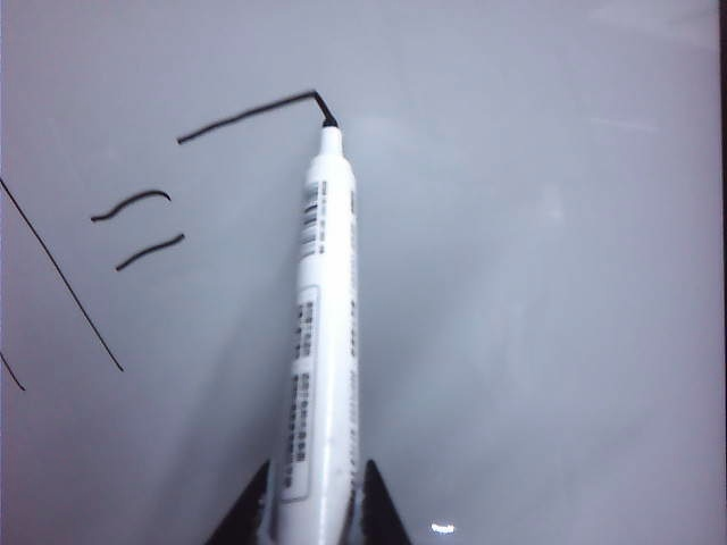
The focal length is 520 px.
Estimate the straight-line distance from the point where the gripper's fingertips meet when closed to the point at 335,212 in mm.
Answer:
64

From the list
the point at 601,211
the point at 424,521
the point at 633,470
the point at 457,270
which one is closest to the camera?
the point at 601,211

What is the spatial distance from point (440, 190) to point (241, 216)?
2.87 inches

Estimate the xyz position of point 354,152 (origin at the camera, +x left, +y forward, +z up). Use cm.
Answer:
(0.5, 16.5, 3.8)

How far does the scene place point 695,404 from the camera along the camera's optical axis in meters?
0.183

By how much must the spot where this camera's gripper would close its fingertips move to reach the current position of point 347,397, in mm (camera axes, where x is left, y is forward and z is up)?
(-4, 10, 11)

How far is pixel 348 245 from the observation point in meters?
0.131

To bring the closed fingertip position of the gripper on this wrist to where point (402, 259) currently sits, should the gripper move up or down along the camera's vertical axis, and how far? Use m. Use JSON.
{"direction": "up", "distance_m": 0.041}

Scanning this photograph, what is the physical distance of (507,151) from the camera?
6.04 inches

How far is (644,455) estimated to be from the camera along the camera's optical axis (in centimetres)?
19.9

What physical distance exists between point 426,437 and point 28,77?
0.204 m

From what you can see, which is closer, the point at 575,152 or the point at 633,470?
the point at 575,152

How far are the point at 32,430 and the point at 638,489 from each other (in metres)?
0.315

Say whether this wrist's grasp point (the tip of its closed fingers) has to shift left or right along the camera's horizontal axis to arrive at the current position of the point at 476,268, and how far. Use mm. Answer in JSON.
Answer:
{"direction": "right", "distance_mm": 45}

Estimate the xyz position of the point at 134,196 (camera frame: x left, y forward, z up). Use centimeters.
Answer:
(8.8, 19.5, 2.8)

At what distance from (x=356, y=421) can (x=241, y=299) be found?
114mm

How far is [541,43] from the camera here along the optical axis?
138 millimetres

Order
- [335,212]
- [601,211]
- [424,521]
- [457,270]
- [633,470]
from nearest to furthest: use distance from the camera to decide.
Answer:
[335,212]
[601,211]
[457,270]
[633,470]
[424,521]

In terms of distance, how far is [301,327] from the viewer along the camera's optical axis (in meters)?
0.116

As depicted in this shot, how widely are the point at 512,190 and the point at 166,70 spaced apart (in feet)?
0.382

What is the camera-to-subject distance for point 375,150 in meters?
0.163

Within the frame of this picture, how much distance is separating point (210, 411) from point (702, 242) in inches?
8.37

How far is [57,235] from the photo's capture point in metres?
0.215

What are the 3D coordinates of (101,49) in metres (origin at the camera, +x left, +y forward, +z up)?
(0.088, 0.170, 0.072)

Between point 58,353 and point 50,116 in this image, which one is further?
point 58,353

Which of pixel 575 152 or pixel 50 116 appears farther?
pixel 50 116

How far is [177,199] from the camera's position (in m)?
0.190
